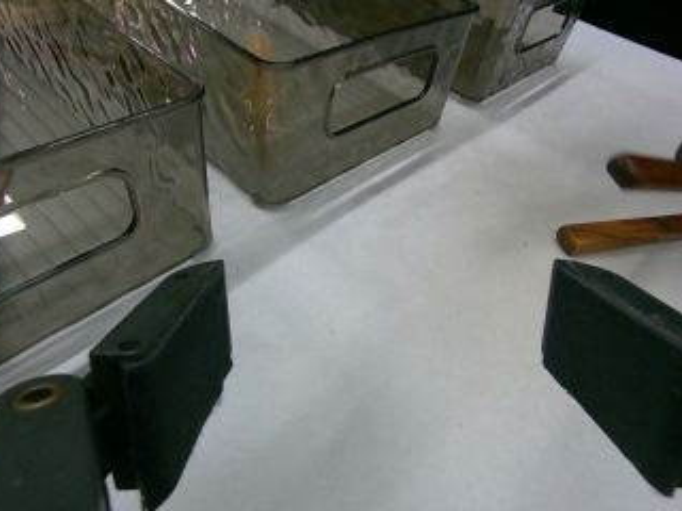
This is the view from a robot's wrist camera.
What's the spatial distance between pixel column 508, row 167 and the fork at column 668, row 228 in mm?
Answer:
About 95 mm apart.
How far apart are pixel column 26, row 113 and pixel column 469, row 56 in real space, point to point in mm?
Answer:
276 mm or so.
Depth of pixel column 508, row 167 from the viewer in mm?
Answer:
Estimated at 291 mm.
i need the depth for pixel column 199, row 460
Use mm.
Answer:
It's 151 mm away.
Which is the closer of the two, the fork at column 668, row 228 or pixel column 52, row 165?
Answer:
Pixel column 52, row 165 is nearer.
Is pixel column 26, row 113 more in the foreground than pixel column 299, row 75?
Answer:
No
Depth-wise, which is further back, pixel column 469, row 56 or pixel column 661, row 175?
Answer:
My answer is pixel column 469, row 56.
